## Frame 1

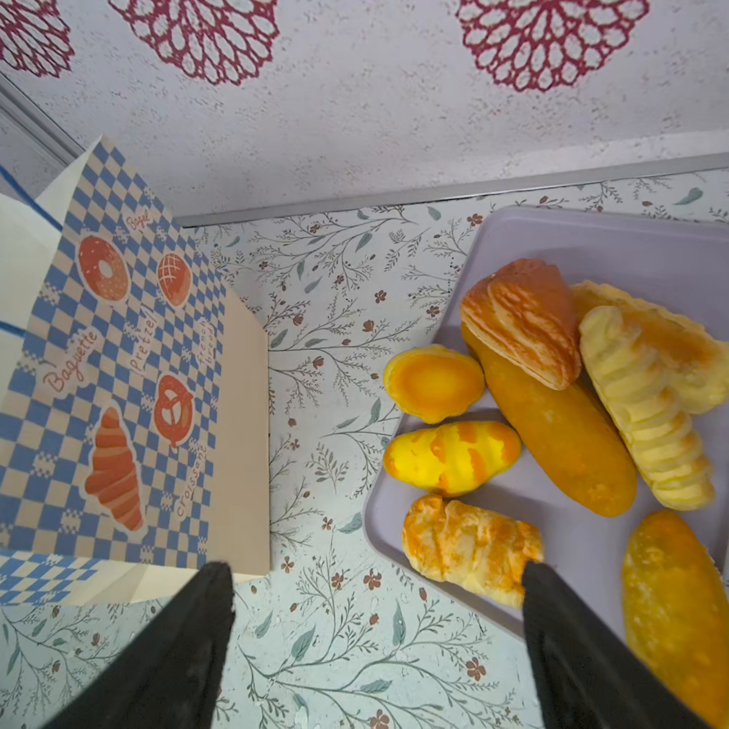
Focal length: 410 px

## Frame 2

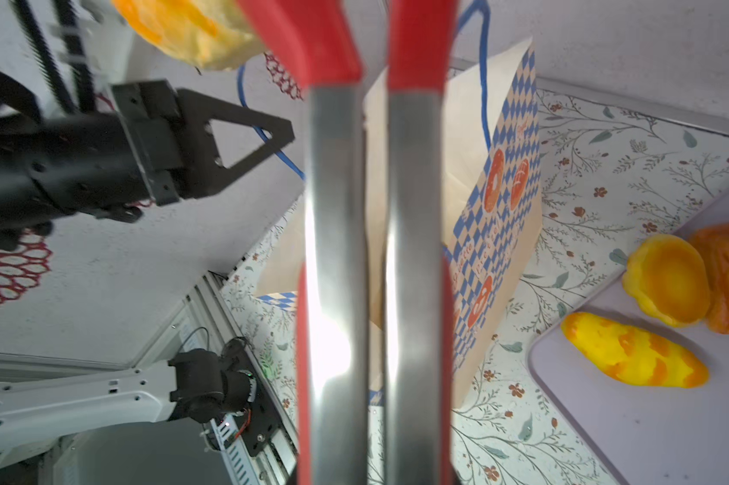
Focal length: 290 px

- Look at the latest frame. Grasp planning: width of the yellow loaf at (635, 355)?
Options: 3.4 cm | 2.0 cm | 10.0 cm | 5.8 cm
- 5.8 cm
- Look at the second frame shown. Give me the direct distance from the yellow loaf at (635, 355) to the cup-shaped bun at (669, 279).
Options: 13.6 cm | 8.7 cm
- 8.7 cm
